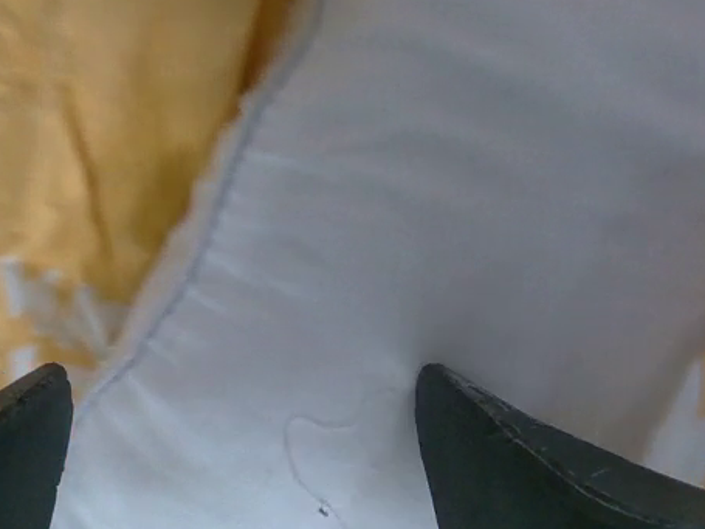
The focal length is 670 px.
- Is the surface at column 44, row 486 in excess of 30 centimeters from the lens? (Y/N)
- N
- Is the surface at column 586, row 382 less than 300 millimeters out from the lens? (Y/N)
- Y
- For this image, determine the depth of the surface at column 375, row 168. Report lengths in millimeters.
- around 144 millimeters
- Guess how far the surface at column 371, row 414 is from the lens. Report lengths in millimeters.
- around 154 millimeters
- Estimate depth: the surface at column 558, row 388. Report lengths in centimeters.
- around 15.1 centimeters
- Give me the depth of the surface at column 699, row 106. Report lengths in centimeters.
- around 13.9 centimeters
